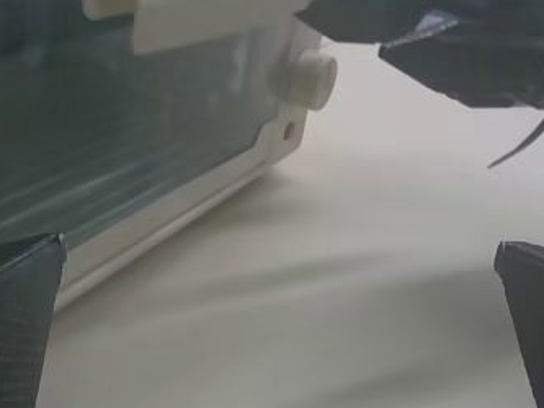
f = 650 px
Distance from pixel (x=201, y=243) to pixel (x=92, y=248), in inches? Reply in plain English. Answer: Between pixel (x=92, y=248) and pixel (x=201, y=243), the distance is 3.4 inches.
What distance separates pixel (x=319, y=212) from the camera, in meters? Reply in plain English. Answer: The estimated depth of pixel (x=319, y=212) from the camera is 0.404 meters.
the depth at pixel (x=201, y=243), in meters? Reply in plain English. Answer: Pixel (x=201, y=243) is at a depth of 0.351 meters.
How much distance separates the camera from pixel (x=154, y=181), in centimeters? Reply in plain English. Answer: The distance from the camera to pixel (x=154, y=181) is 29.7 centimeters.
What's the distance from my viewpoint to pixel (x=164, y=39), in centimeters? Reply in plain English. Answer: From where the picture was taken, pixel (x=164, y=39) is about 20.9 centimeters away.
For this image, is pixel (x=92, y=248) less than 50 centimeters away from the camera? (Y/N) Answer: Y
